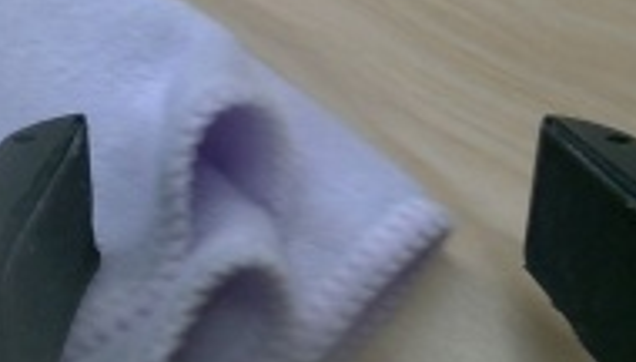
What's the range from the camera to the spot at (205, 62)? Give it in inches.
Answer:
About 4.2 in
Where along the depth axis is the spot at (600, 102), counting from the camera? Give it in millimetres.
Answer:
About 136 mm
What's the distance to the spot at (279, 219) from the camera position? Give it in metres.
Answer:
About 0.101 m
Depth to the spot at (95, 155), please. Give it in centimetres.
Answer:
About 11.3 cm
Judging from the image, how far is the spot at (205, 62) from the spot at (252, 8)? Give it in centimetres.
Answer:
About 5.3 cm
